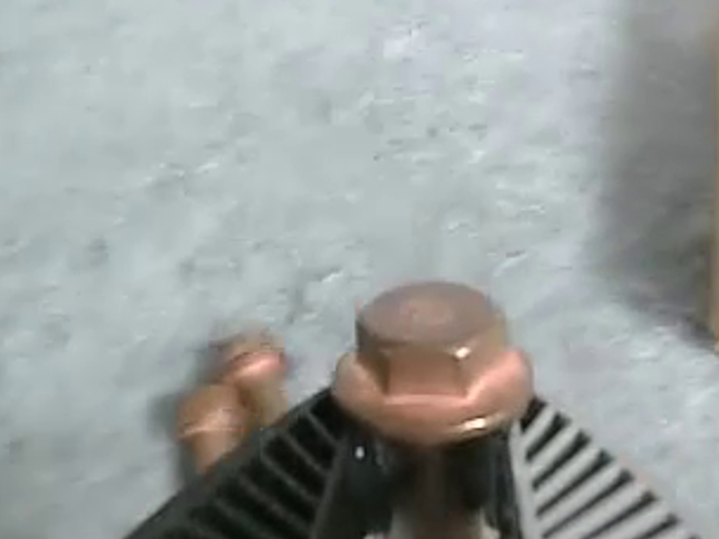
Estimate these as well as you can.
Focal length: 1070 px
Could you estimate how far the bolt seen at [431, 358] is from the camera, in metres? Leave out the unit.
0.111

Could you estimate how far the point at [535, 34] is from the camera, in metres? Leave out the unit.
0.376

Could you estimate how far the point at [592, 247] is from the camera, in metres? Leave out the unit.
0.321

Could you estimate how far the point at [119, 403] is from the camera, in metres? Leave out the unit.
0.283

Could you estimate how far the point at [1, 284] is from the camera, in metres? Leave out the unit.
0.304

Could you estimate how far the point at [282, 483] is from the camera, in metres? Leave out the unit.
0.111

